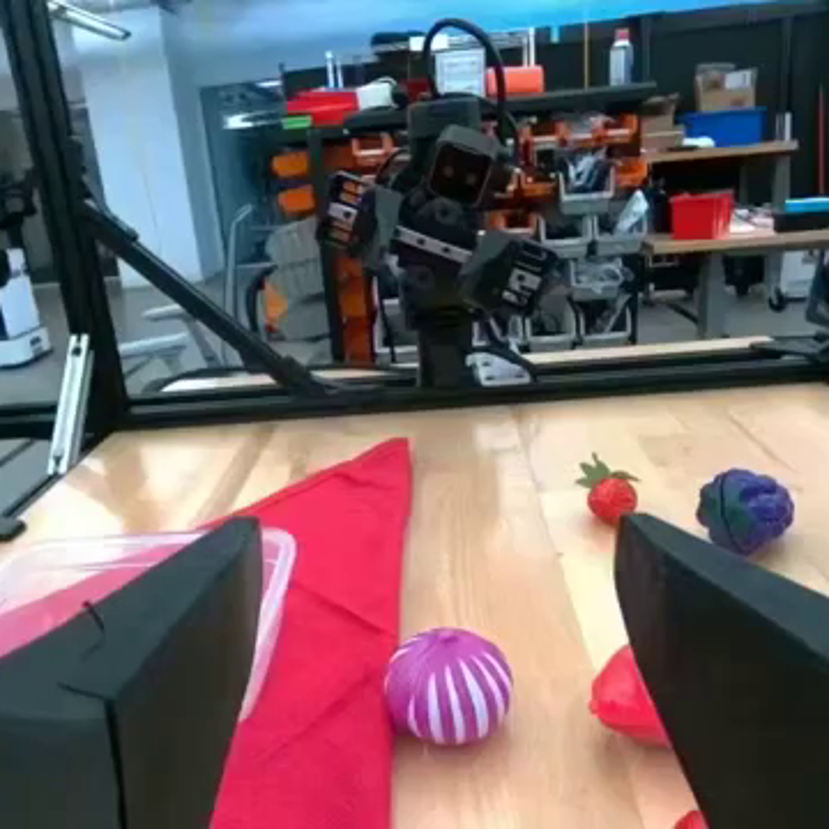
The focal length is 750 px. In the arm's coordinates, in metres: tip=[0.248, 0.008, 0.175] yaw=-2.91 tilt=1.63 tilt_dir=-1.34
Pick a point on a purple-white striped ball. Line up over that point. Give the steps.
Purple-white striped ball: pixel (450, 680)
Spot straight below the gripper: below the image
Gap right in the image ≈ 0.009 m
Gap up in the image ≈ 0.166 m
Image right, in the arm's axes = (cos(yaw), sin(yaw)) = (cos(-2.91), sin(-2.91)) = (-0.973, -0.230)
Image up, in the arm's axes = (-sin(yaw), cos(yaw)) = (0.230, -0.973)
Move = gap right × image right + gap up × image up = 0.009 × (-0.973, -0.230) + 0.166 × (0.230, -0.973) = (0.029, -0.164) m
New position = tip + move = (0.248, 0.008) + (0.029, -0.164) = (0.277, -0.156) m
Length of the move = √(0.029² + (-0.164)²) = 0.167 m
Lined up before the move (within 0.02 m)? 0.167 ≥ 0.02, so no
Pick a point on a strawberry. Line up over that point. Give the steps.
Strawberry: pixel (609, 484)
Spot straight below the gripper: below the image
Gap right in the image ≈ 0.134 m
Gap up in the image ≈ 0.359 m
Image right, in the arm's axes = (cos(yaw), sin(yaw)) = (cos(-2.91), sin(-2.91)) = (-0.973, -0.230)
Image up, in the arm's axes = (-sin(yaw), cos(yaw)) = (0.230, -0.973)
Move = gap right × image right + gap up × image up = 0.134 × (-0.973, -0.230) + 0.359 × (0.230, -0.973) = (-0.048, -0.380) m
New position = tip + move = (0.248, 0.008) + (-0.048, -0.380) = (0.200, -0.372) m
Length of the move = √((-0.048)² + (-0.380)²) = 0.383 m
Lined up before the move (within 0.02 m)? 0.383 ≥ 0.02, so no
